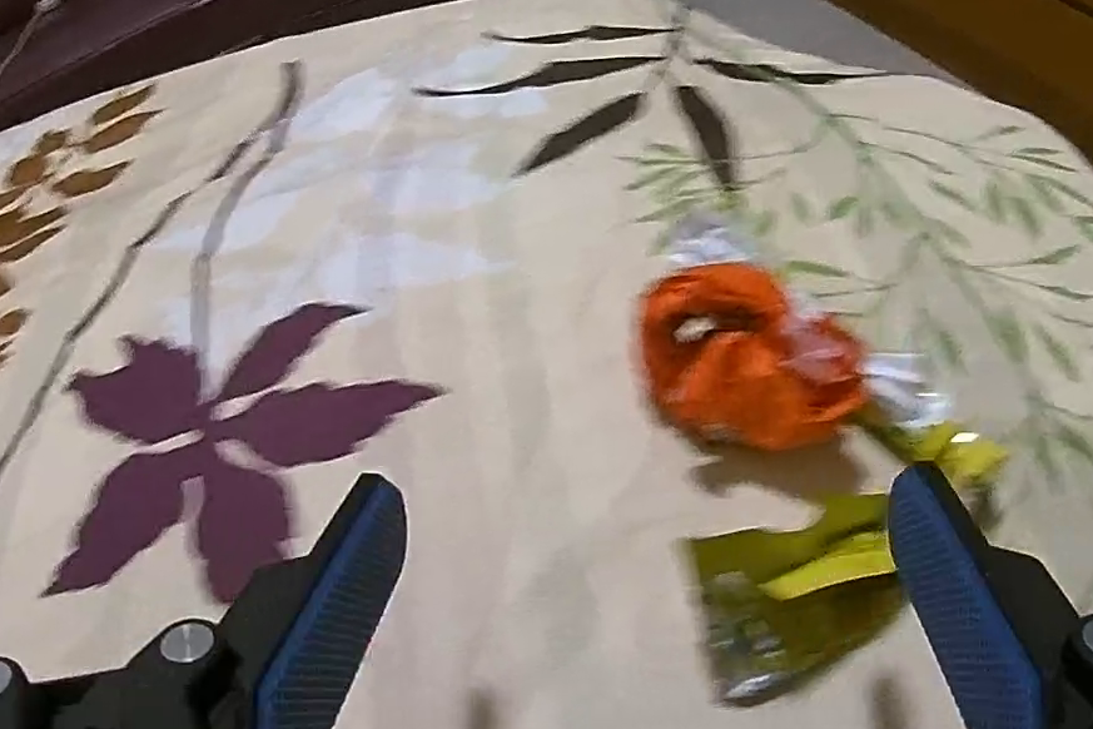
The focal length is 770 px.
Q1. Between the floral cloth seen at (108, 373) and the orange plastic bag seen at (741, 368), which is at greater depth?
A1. the floral cloth

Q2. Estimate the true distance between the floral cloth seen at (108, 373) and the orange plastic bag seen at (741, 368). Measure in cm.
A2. 20.5 cm

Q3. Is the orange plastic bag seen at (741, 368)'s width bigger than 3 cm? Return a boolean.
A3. true

